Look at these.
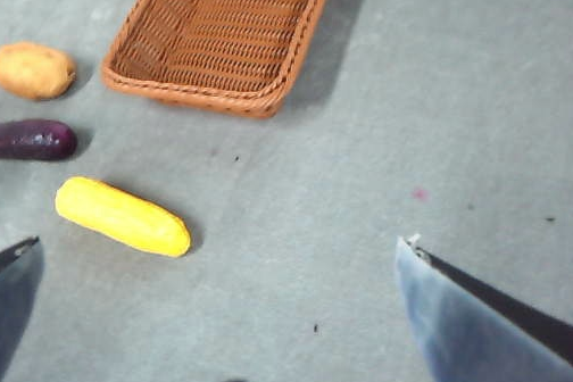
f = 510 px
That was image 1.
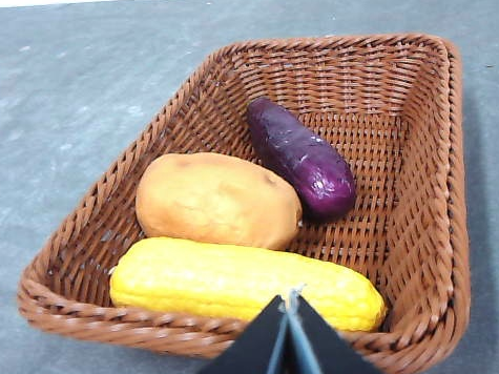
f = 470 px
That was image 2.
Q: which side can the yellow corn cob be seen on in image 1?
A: Left
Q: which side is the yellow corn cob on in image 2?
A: Left
